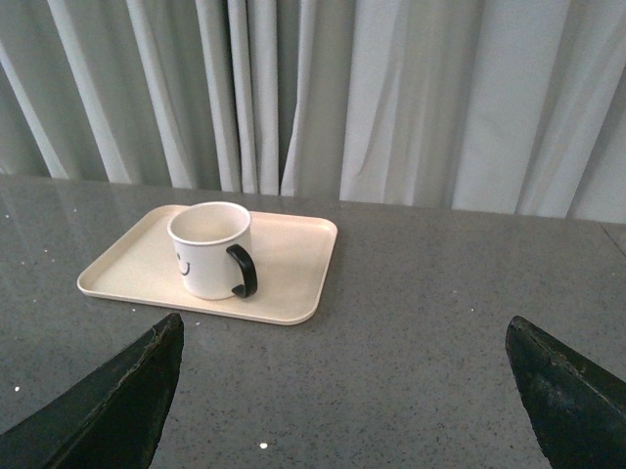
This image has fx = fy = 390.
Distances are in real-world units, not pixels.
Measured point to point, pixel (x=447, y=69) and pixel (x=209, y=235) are 0.41m apart.
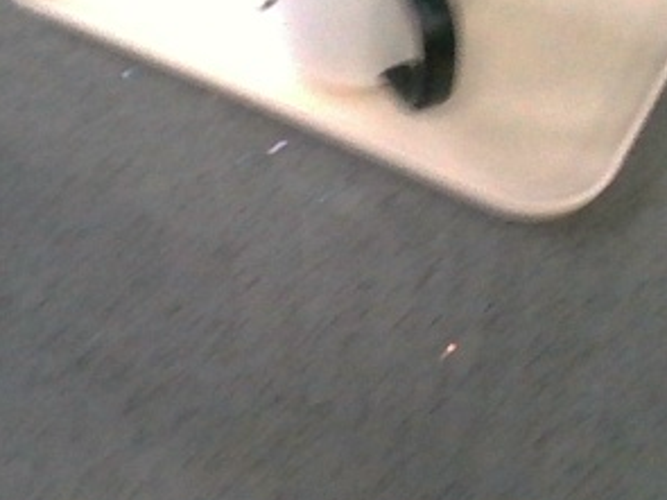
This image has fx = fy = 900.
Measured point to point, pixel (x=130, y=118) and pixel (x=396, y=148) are 0.12m apart.
